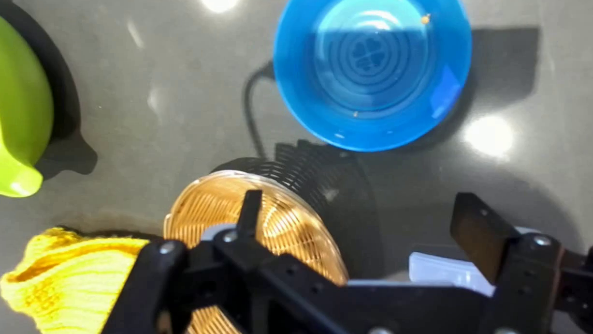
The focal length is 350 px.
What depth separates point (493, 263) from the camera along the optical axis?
13.0 centimetres

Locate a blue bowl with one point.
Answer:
(367, 132)

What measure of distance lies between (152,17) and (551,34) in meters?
0.308

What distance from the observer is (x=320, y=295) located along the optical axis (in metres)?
0.083

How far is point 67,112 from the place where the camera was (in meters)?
0.370

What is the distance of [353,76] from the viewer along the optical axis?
26.5cm

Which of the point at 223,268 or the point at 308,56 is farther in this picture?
the point at 308,56

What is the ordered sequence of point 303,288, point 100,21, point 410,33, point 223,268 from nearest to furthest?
point 303,288 → point 223,268 → point 410,33 → point 100,21

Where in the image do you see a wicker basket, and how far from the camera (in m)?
(294,212), 0.309 m

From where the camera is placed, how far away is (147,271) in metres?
0.096

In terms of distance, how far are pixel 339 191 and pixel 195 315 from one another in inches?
7.19

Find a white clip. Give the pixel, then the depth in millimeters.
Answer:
[443, 270], 298 millimeters

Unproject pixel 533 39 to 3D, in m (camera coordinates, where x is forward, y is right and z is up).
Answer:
(0.238, 0.158, 0.085)

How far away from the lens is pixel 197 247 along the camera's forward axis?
0.388 feet

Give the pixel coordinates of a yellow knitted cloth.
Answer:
[76,280]

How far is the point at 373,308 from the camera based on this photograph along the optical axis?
0.077 metres

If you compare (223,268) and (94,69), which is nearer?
(223,268)

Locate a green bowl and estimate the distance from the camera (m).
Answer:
(18, 101), 0.299 m

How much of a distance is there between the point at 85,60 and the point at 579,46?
40.7cm

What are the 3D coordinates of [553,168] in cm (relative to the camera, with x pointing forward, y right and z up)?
(26.3, 19.0, -0.1)

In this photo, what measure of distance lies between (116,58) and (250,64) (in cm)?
13.7

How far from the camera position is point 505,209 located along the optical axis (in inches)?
11.10
